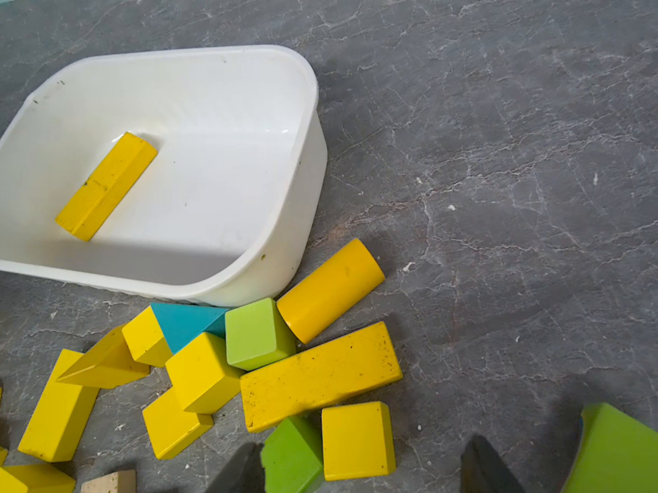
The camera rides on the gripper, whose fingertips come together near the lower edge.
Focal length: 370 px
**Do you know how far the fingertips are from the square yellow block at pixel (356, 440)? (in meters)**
0.084 meters

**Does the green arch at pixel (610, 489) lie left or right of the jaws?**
right

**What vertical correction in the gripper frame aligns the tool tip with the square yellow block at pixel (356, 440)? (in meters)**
down by 0.061 meters

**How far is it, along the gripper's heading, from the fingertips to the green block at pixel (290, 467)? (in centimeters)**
5.5 centimeters

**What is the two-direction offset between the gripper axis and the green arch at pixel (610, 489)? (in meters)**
right by 0.100 meters and down by 0.054 meters

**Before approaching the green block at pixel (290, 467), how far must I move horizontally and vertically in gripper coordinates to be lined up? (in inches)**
left by 1.3 inches and down by 2.9 inches

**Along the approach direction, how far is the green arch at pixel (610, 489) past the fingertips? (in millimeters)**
32 millimeters

